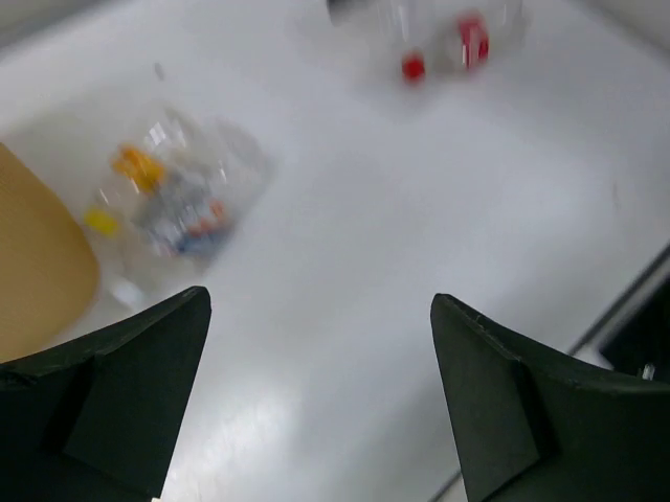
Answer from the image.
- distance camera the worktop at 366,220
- Depth: 16.6 inches.
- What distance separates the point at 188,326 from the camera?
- The camera is 5.2 inches from the point at 188,326.
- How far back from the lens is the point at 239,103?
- Its depth is about 18.5 inches.
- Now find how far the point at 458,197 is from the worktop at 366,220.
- Close to 4.0 inches.
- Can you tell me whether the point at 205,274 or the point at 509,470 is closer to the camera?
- Closer: the point at 509,470
